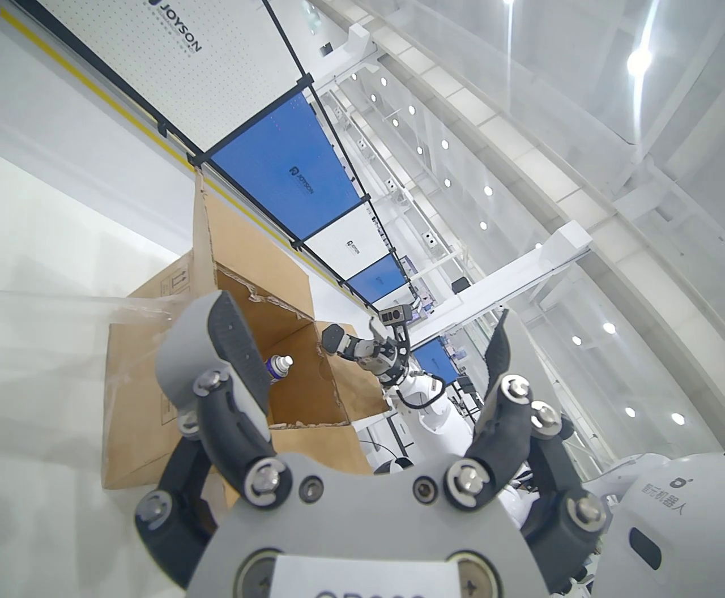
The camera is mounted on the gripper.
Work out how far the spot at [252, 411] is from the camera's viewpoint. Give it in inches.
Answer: 3.3 in.
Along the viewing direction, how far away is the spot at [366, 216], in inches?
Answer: 139.4 in.
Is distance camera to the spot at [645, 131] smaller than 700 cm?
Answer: Yes.
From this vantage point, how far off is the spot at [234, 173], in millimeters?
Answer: 2391 mm.
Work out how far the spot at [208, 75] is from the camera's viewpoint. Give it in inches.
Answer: 69.0 in.
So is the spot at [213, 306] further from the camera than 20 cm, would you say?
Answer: No.
